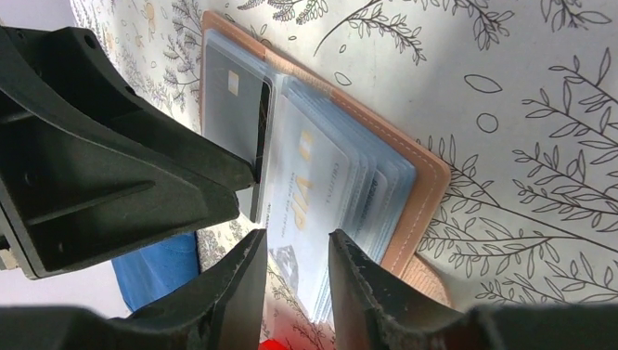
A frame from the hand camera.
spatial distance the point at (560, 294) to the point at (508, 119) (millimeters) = 52
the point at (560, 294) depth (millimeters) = 115
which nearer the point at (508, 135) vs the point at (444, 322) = point at (444, 322)
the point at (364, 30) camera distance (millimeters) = 142
